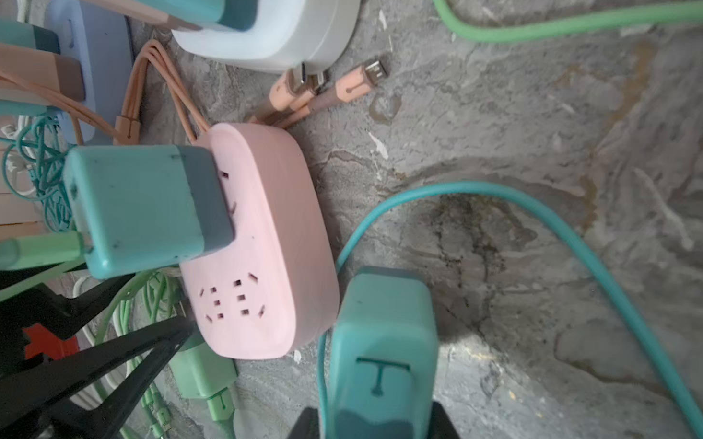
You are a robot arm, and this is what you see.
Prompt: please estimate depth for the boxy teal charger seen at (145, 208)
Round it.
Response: 12 centimetres.

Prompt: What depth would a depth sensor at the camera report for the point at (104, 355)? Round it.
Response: 15 centimetres.

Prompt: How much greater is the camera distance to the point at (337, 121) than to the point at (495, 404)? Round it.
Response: 3 centimetres.

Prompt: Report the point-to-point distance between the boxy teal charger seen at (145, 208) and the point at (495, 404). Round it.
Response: 14 centimetres.

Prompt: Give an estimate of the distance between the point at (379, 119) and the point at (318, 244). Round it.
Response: 5 centimetres.

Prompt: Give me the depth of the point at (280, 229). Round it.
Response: 12 centimetres.

